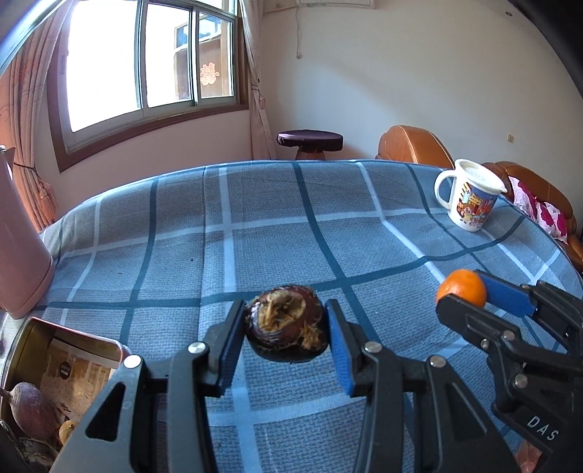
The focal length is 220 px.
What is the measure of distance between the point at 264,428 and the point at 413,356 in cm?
11.9

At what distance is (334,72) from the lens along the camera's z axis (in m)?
1.70

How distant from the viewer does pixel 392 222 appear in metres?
0.29

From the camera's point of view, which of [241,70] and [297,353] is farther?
[241,70]

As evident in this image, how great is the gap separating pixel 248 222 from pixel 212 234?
45mm

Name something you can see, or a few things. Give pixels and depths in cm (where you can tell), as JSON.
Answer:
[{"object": "tin", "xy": [69, 334]}, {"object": "blue checked tabletop", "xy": [291, 226], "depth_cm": 26.8}, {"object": "dark brown water chestnut", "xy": [286, 334]}, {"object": "blue plaid worktop", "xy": [365, 226], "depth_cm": 27.7}]

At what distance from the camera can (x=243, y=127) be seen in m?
1.93

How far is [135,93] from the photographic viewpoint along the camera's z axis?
84.8 cm

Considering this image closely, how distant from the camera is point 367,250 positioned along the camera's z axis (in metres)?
0.24

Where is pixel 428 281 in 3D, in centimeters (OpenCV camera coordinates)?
(14.9, 3.4, 19.6)

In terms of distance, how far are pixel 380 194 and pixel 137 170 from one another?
4.035 ft

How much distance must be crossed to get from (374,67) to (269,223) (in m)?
2.36

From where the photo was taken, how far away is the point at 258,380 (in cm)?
13.2

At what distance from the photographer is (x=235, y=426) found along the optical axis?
10.3cm

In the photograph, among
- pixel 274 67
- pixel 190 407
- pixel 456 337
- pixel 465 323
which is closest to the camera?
pixel 190 407

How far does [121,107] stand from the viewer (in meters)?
0.80

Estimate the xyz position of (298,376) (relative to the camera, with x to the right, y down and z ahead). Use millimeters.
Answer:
(9, 87, 134)

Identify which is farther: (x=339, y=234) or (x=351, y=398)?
(x=339, y=234)
